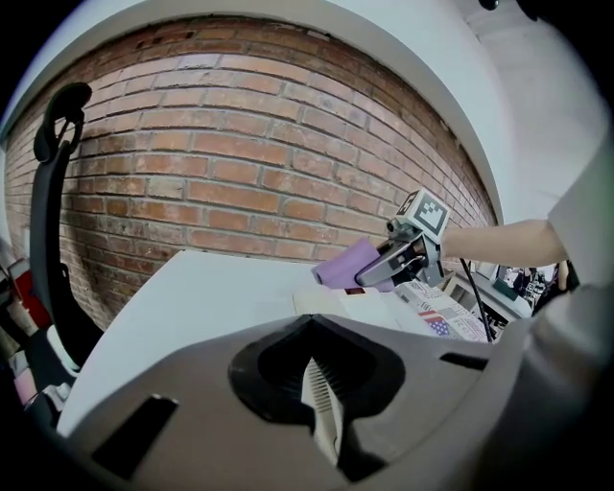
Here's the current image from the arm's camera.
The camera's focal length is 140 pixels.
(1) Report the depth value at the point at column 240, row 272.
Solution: 31.3 centimeters
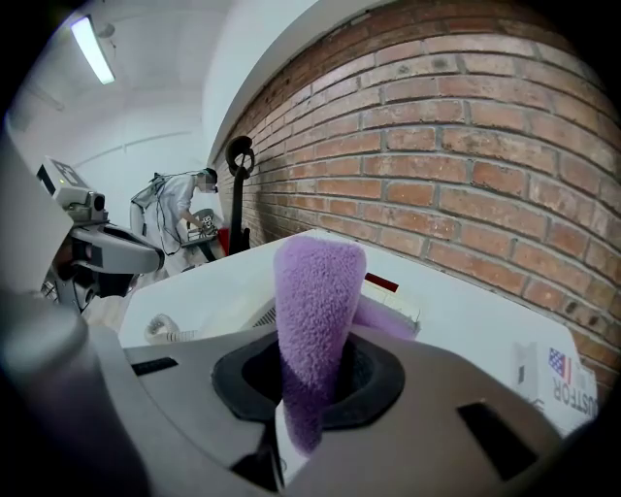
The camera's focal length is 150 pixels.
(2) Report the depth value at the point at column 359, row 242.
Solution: 42.6 centimeters
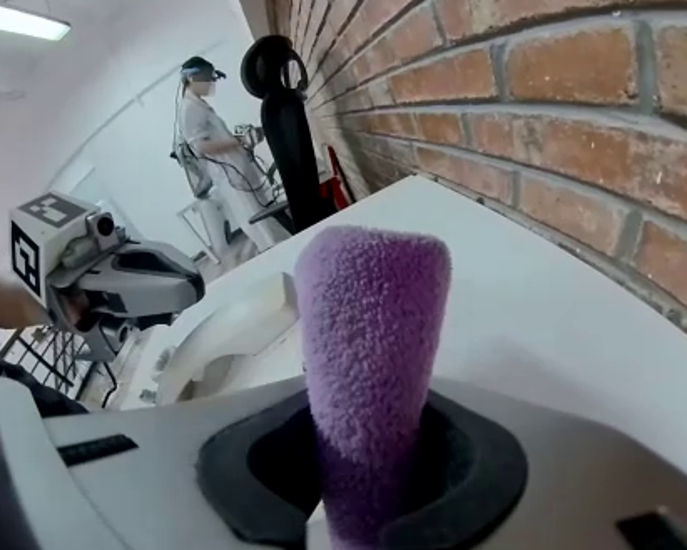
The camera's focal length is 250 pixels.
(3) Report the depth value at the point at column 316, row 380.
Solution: 6.9 centimeters
